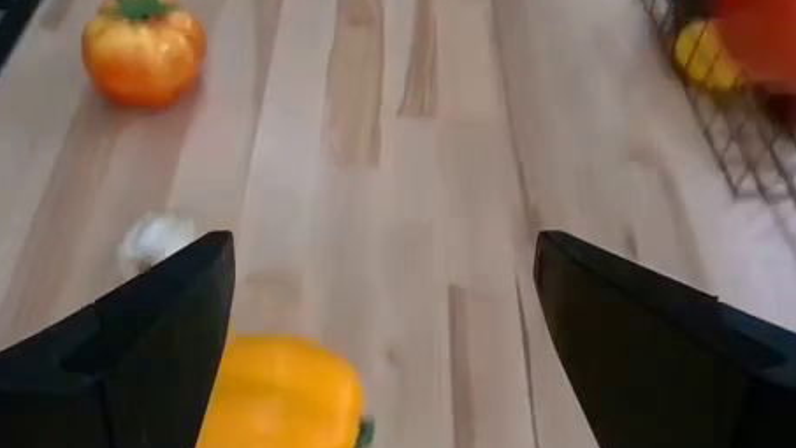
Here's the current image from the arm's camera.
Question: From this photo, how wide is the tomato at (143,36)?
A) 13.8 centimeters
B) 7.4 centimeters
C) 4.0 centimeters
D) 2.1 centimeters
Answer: B

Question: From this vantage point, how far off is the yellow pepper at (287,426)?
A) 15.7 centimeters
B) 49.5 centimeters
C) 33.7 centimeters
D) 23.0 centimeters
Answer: D

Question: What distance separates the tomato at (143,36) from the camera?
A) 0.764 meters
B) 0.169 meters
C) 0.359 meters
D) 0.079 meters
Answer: C

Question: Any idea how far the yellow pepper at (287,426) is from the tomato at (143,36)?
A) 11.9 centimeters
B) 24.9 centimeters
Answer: B

